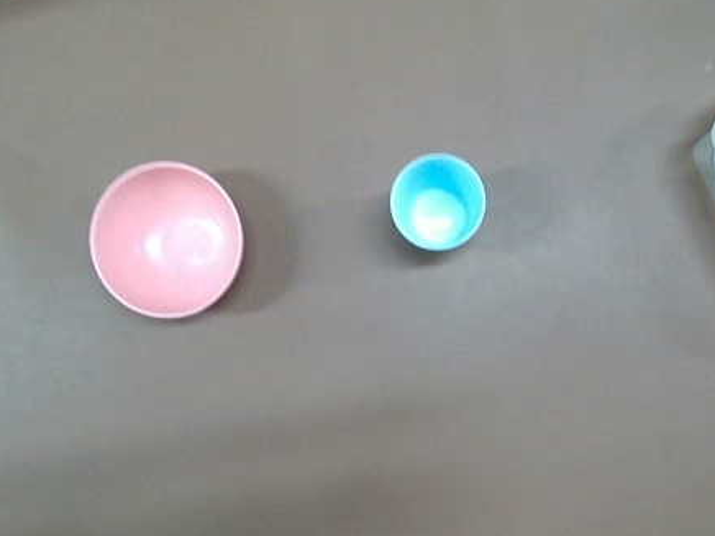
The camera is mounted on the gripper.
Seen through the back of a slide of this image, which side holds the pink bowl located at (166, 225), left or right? right
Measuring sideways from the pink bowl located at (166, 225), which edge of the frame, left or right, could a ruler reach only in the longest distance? right
